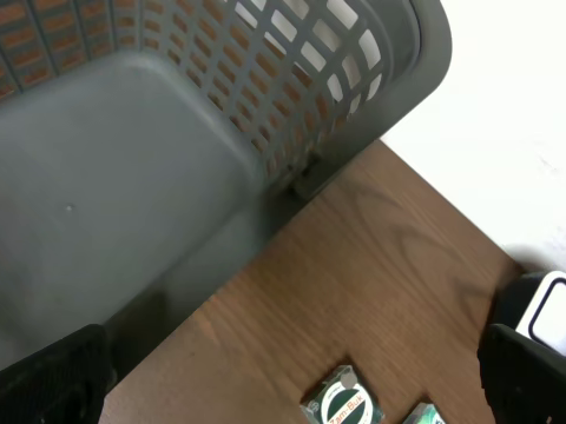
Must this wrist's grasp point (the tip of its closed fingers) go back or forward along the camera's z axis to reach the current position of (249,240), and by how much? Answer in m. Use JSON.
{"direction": "forward", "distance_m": 0.045}

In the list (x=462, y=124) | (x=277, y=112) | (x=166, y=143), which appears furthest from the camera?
(x=462, y=124)

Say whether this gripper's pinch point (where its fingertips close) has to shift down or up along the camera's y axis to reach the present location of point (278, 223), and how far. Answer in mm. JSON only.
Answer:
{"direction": "up", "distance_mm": 30}

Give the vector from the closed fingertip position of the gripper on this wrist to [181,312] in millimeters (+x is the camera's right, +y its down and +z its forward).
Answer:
(-35, 0, 33)

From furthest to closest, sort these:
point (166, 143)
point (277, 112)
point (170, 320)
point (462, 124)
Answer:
point (462, 124)
point (166, 143)
point (277, 112)
point (170, 320)

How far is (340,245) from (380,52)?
0.27 metres

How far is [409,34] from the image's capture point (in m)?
0.22

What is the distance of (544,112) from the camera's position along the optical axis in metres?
0.39

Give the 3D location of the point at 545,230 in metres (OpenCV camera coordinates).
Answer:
(0.342, 0.024, 0.488)

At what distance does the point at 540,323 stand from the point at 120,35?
0.57m

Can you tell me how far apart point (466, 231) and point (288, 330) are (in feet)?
1.00

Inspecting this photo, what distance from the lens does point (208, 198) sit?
15.68 inches

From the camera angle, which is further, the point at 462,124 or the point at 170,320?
the point at 462,124

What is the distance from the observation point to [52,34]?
1.116 ft

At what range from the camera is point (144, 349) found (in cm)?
11.9

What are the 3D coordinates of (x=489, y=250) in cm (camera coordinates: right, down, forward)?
(30.0, 5.5, 54.6)

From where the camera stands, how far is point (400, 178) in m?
0.54

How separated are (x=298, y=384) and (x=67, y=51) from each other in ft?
1.32

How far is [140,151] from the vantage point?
38.8cm

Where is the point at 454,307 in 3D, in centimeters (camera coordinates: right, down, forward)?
(22.4, 12.5, 49.2)

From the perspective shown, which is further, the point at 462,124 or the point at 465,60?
the point at 462,124

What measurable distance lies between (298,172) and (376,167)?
15.68 inches

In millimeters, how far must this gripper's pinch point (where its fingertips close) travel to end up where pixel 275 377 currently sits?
330

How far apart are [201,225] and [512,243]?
0.44 metres

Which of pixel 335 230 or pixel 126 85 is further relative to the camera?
pixel 335 230

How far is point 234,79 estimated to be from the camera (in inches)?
14.78

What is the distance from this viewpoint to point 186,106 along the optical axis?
420mm
